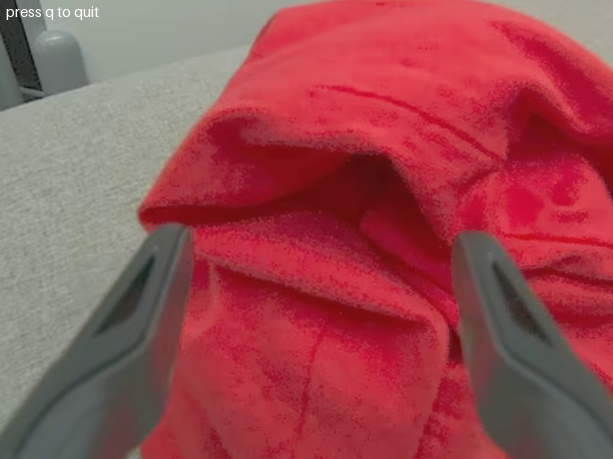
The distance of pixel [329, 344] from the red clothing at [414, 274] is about 2.1 centimeters.
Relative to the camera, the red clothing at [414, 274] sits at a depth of 12.7 centimeters.
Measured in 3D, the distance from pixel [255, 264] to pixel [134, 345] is 5.0 centimeters.
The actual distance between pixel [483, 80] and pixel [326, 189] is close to 3.6 centimeters.
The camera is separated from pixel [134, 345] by 8.1 centimeters.
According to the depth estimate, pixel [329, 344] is 12.6 centimeters from the camera.
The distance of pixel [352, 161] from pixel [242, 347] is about 4.2 centimeters.
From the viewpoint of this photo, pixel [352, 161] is 12.9 centimeters away.
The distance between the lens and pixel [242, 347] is 13.0 centimeters.
